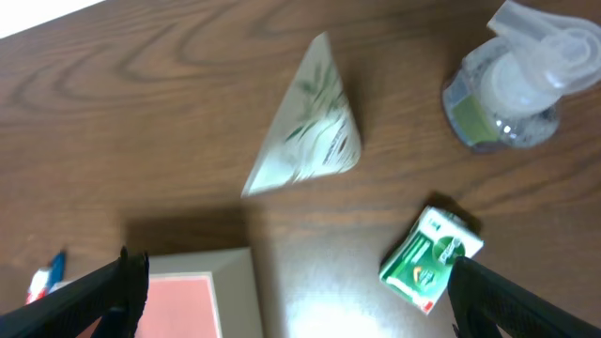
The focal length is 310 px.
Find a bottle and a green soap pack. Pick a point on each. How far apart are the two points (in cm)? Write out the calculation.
Bottle: at (535, 65), depth ≈ 15.1 cm
Green soap pack: at (418, 266), depth ≈ 28.5 cm
Offset across the image ≈ 14.4 cm
Depth offset = 28.5 - 15.1 = 13.4 cm
Distance = √(offset across the image² + depth offset²) = √(14.4² + 13.4²) = 19.7 cm
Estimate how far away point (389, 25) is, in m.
0.33
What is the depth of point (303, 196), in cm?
34.6
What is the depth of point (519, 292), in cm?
6.9
